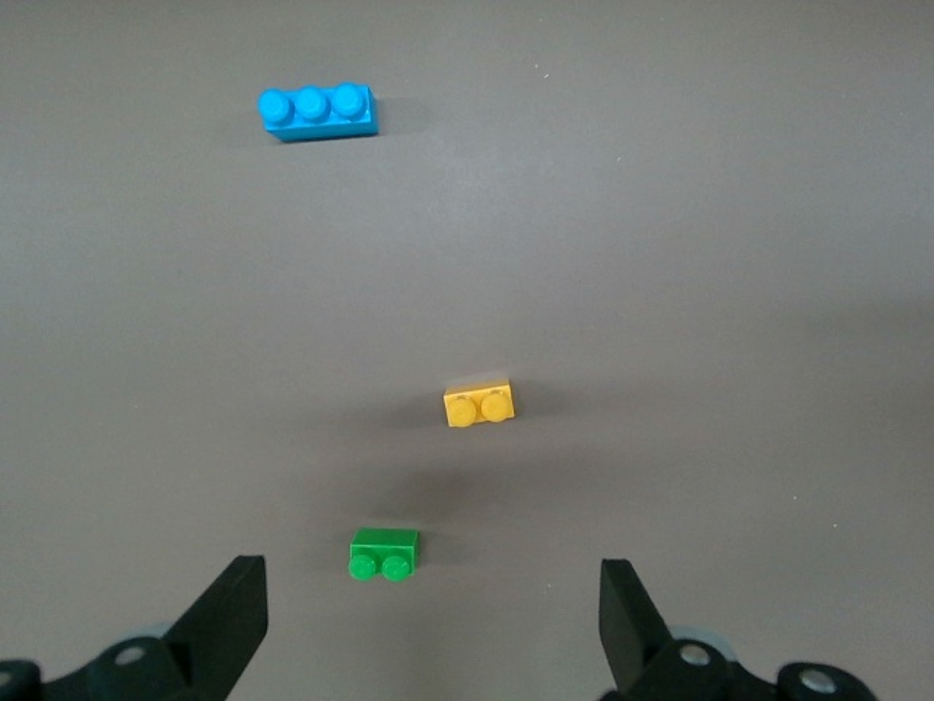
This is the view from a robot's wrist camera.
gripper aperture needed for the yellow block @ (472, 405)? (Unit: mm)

35 mm

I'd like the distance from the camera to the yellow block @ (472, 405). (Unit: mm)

514 mm

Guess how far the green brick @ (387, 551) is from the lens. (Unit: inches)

21.5 in

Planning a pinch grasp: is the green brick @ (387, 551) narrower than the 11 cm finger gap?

Yes

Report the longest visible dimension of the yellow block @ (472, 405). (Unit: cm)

6.1 cm

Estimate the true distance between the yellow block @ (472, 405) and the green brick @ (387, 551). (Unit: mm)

170 mm

